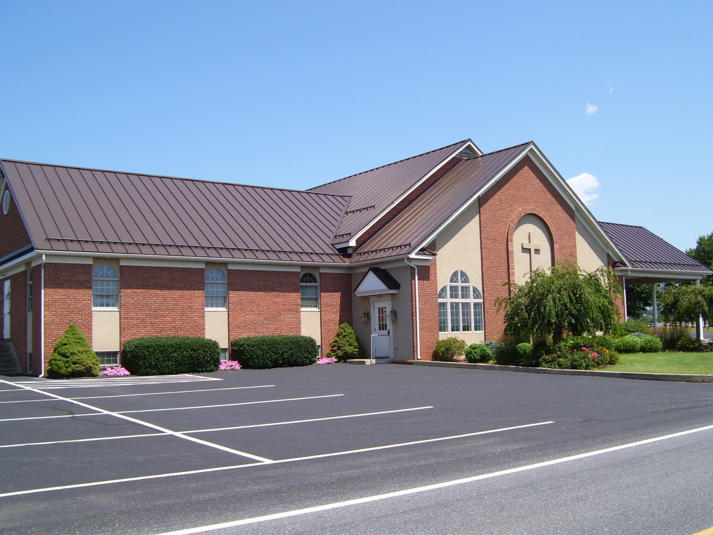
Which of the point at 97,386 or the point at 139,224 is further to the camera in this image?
the point at 139,224

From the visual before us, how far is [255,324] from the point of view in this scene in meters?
26.2

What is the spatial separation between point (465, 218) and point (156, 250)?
11982mm

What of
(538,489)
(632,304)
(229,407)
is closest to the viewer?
(538,489)

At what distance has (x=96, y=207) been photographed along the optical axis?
2475 centimetres

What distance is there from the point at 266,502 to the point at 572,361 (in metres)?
16.3

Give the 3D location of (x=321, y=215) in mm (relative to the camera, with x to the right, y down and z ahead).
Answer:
(-1583, -2354, 31359)

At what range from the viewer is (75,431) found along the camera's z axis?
37.6 feet

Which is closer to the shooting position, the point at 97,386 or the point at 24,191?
the point at 97,386

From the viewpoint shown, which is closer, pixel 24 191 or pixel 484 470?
pixel 484 470

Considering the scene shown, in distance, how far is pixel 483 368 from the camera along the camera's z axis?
23516 millimetres

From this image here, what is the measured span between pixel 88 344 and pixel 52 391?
188 inches

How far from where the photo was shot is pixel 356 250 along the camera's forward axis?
94.6 ft

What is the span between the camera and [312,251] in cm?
2783

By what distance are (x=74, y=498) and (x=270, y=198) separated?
2476 cm

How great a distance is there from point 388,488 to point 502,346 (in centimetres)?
1821

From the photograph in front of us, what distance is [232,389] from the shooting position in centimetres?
1822

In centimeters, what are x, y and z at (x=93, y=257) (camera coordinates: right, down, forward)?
(-865, -32, 2283)

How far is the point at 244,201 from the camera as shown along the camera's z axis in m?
30.0

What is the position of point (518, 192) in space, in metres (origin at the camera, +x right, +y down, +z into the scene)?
(6.93, -3.22, 29.80)

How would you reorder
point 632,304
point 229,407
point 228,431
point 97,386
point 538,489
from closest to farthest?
point 538,489, point 228,431, point 229,407, point 97,386, point 632,304

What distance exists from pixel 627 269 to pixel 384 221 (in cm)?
1271

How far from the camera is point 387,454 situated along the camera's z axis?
9.31 metres
